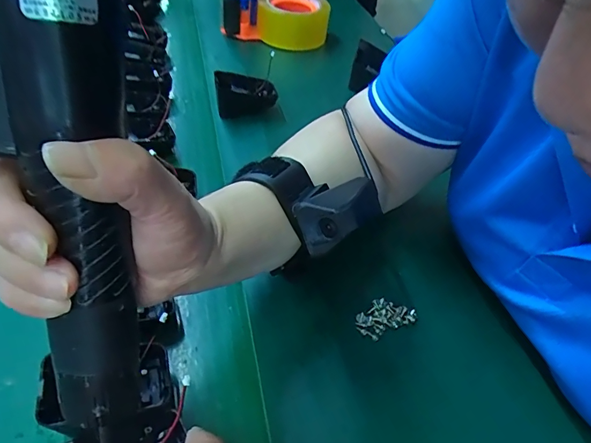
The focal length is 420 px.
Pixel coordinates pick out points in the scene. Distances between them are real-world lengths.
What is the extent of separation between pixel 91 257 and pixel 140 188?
0.037 metres

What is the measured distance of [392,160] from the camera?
310mm

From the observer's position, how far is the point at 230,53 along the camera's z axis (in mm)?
604

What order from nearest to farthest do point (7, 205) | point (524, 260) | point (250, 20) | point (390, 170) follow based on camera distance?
point (7, 205) < point (524, 260) < point (390, 170) < point (250, 20)

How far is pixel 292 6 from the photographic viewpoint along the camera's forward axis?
2.080ft

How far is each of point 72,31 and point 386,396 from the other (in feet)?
0.856

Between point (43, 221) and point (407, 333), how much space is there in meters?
0.241

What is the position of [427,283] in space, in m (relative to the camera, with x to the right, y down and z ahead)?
(0.101, 0.048, 0.319)

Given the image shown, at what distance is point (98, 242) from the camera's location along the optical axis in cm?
15.6

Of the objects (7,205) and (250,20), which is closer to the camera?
(7,205)

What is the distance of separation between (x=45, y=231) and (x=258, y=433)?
17.7 cm

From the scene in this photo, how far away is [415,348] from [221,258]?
164 mm

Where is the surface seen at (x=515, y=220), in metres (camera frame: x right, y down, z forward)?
(0.135, -0.001, 0.257)

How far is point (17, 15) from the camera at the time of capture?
0.126 meters

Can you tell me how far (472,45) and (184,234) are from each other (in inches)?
7.66

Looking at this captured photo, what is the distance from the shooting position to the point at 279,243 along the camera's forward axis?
0.814ft

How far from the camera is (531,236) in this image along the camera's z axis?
255mm

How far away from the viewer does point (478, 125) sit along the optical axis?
0.267 m

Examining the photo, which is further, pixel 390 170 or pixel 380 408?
pixel 390 170

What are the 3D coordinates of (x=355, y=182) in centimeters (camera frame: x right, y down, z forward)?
(3.8, -2.5, 26.7)

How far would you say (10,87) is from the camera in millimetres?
142

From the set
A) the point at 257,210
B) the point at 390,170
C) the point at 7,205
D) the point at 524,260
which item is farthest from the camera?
the point at 390,170

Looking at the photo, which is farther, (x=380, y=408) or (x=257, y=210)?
(x=380, y=408)
